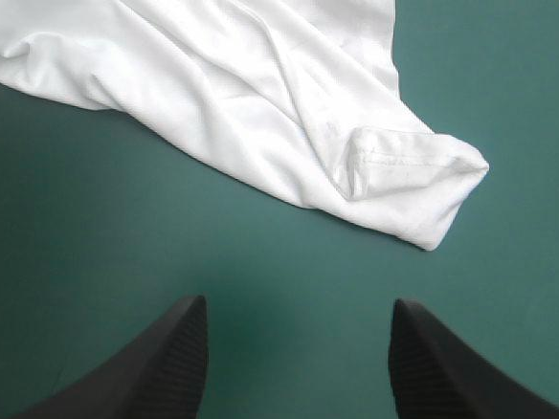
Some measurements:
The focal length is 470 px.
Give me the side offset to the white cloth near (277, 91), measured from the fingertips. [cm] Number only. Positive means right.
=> -1.2
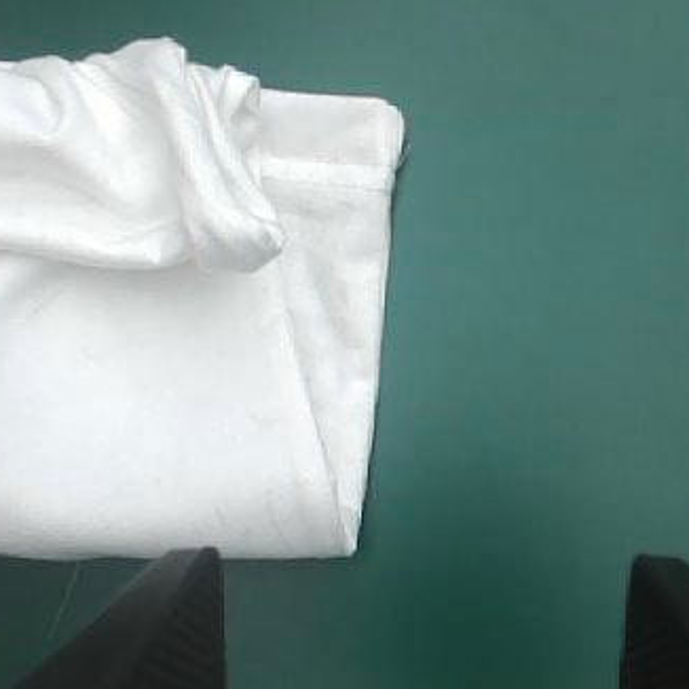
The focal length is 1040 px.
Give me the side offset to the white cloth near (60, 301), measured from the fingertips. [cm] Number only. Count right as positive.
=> -9.4
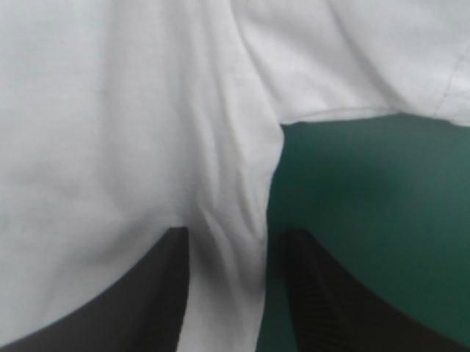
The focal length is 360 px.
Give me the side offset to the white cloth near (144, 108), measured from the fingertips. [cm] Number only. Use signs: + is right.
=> -2.7
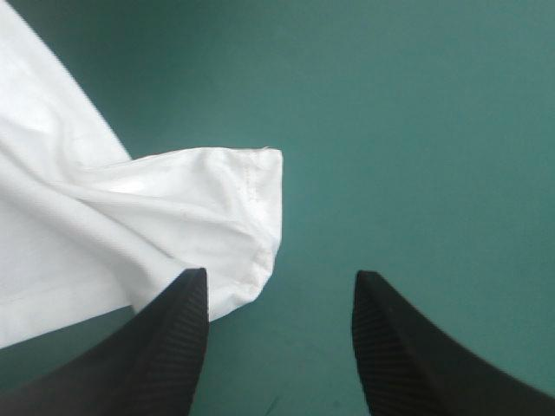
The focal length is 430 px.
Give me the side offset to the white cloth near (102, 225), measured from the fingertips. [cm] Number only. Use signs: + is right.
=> -9.1
